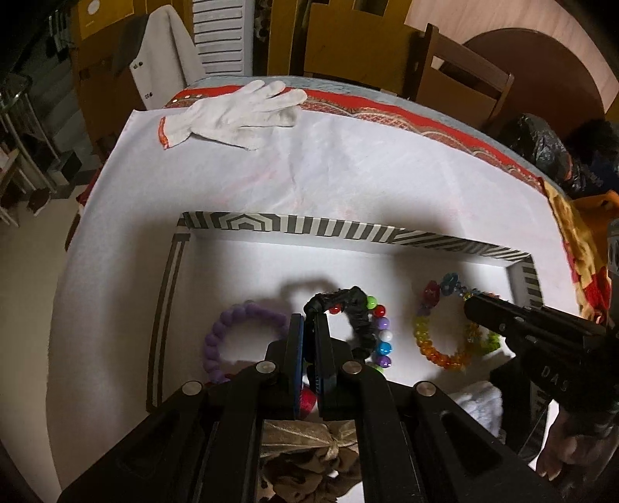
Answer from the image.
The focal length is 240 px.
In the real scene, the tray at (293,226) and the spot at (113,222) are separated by 7.0 inches, point to point.
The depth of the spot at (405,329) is 6.4 inches.
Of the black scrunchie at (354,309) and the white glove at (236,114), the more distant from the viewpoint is the white glove.
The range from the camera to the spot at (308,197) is 8.0 inches.
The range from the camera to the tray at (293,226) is 6.2 inches.
